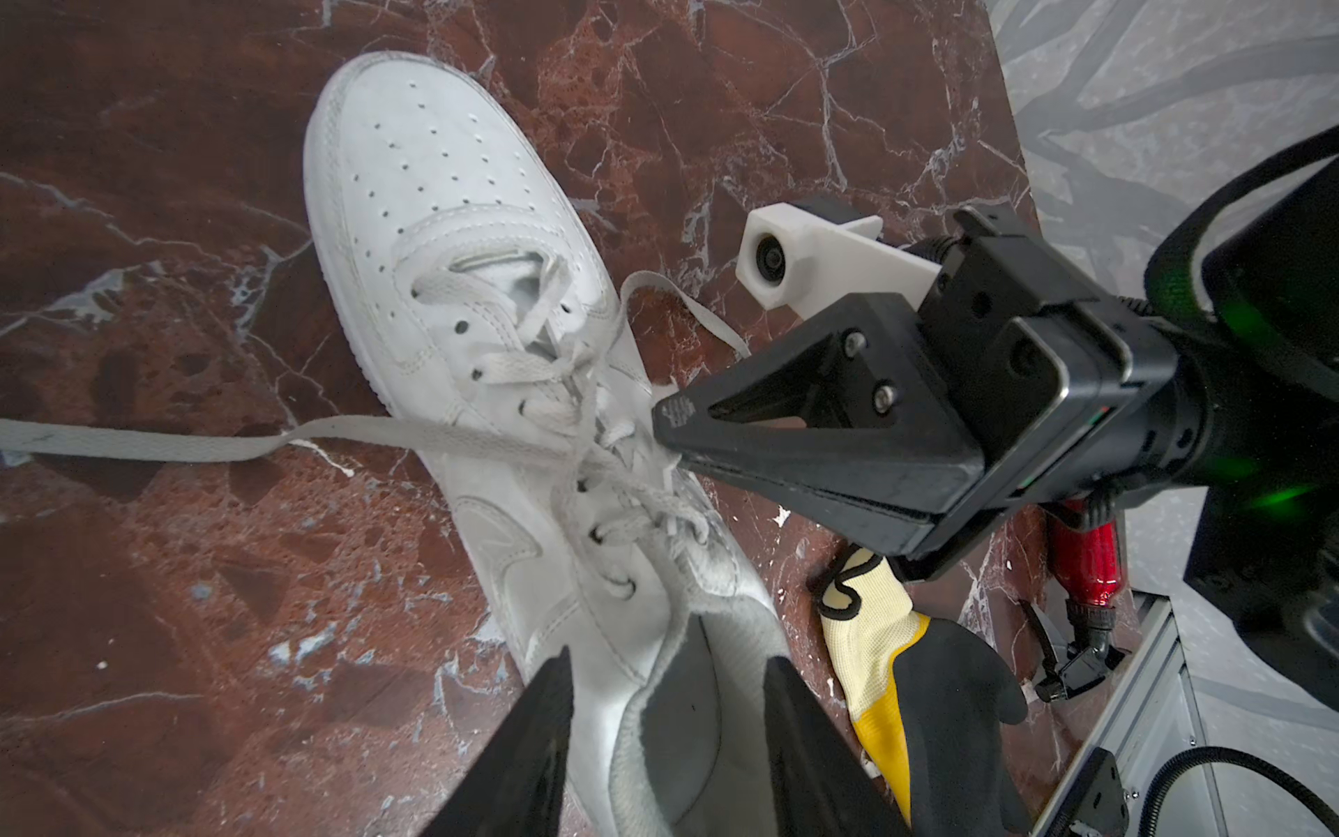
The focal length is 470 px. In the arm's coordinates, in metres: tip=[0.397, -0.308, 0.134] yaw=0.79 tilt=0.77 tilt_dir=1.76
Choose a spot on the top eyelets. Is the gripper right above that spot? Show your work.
Top eyelets: pixel (598, 535)
Where the gripper would land: (630, 664)
Error right in the picture ≈ -0.005 m
Error up in the picture ≈ 0.026 m
Picture right, in the arm's axes = (cos(yaw), sin(yaw)) = (cos(0.79), sin(0.79)) = (0.704, 0.710)
Picture up, in the arm's axes = (-sin(yaw), cos(yaw)) = (-0.710, 0.704)
Move = error right * picture right + error up * picture up = -0.005 * (0.704, 0.710) + 0.026 * (-0.710, 0.704) = (-0.022, 0.015) m
New position = tip + move = (0.397, -0.308) + (-0.022, 0.015) = (0.375, -0.293) m
Length of the move = sqrt((-0.022)^2 + 0.015^2) = 0.027 m
Lined up (within 0.02 m)? 0.027 >= 0.02, so no
